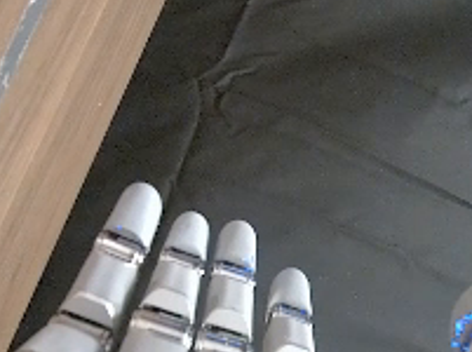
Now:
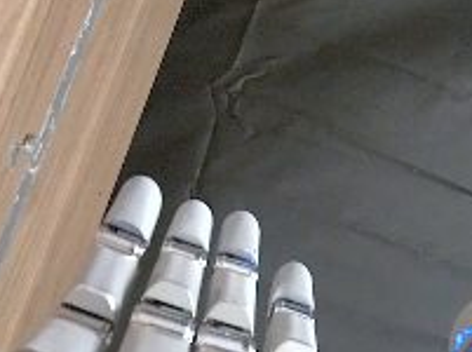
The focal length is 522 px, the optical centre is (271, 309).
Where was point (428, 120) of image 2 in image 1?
[421, 126]
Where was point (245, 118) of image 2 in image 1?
[232, 112]
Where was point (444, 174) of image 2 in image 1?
[436, 183]
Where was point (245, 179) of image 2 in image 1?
[230, 176]
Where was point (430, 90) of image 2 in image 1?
[425, 96]
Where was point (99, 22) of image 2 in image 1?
out of view
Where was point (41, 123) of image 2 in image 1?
out of view
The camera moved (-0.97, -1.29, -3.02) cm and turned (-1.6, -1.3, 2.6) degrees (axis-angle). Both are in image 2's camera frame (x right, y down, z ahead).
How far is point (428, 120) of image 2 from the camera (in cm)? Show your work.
In image 1: (421, 126)
Lens distortion: small, but non-square pixels can throw off triangulation
Depth ≈ 64.7 cm
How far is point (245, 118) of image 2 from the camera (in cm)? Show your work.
In image 1: (232, 112)
Lens distortion: small, but non-square pixels can throw off triangulation
Depth ≈ 61.7 cm
